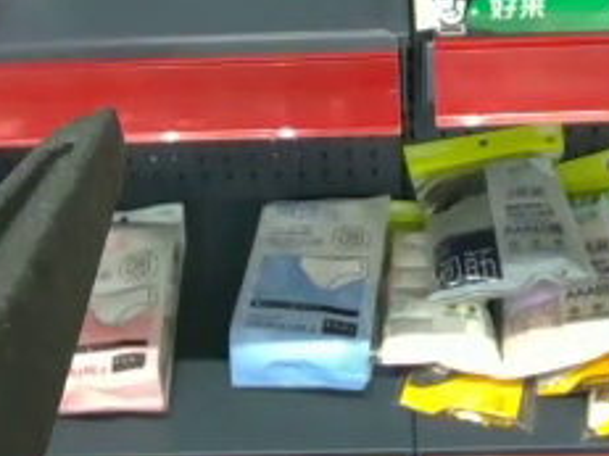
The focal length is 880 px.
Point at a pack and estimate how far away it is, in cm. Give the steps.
Pixel: (304, 317)
Endpoints: (243, 284), (377, 299)
Size in the image = √((377 - 243)² + (299 - 284)²) = 135 px
Real size ≈ 11.9 cm
Distance from the camera = focal length · real size / size in the image = 880 · 11.9 / 135 = 77.6 cm
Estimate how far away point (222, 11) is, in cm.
42.2
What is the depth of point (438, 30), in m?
0.398
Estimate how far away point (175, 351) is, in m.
0.782
